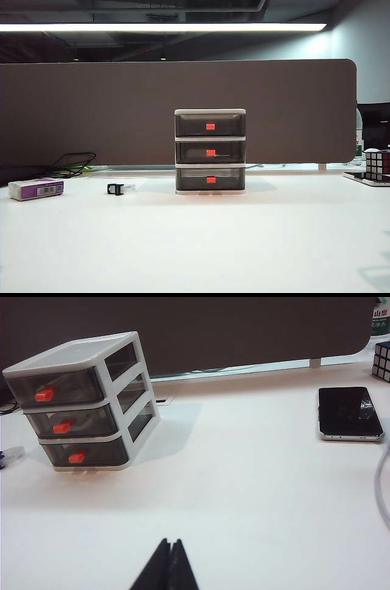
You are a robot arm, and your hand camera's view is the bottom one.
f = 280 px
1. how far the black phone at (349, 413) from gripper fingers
39.6 centimetres
